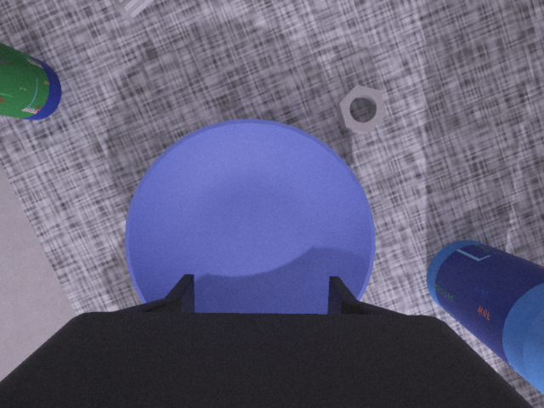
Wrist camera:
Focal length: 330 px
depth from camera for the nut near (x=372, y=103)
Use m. I'd say 0.254 metres.
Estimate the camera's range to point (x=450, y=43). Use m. Depth: 0.259 metres.
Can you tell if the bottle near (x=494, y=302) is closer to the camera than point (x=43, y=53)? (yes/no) Yes.
